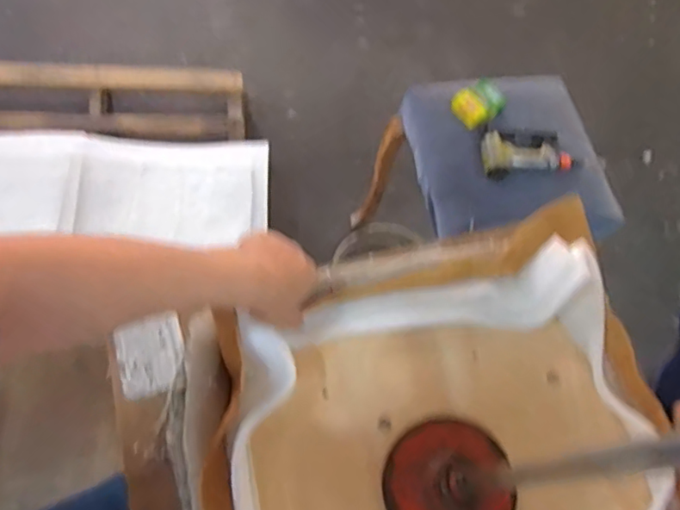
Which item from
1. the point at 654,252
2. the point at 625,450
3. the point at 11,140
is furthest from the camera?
the point at 654,252

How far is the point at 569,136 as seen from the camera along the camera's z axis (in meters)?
1.337

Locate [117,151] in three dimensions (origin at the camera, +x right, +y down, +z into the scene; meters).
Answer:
(-0.686, -0.320, 1.741)

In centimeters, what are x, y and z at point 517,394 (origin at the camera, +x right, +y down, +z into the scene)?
(22.2, 17.4, 70.7)

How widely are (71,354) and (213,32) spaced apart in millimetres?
1414

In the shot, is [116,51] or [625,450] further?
[116,51]

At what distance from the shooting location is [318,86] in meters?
2.339

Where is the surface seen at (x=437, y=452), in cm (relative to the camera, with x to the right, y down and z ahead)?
(10.7, 21.6, 61.9)

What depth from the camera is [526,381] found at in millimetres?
704

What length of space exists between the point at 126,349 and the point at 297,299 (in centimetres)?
23.2

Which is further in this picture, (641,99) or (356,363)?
(641,99)

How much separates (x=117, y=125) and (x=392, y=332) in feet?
5.418

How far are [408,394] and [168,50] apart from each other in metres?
1.984

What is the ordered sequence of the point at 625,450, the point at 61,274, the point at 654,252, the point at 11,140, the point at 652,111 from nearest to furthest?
the point at 61,274
the point at 625,450
the point at 11,140
the point at 654,252
the point at 652,111

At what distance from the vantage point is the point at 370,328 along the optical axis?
0.672 m

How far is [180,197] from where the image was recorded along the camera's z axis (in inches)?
69.53

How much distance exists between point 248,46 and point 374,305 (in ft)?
6.081

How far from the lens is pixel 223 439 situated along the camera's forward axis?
1.840ft

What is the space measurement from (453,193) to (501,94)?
0.869 feet

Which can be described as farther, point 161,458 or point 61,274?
point 161,458

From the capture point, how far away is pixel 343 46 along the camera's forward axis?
2303 mm

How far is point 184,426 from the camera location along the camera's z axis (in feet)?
2.033

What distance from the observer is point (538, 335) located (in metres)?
0.702
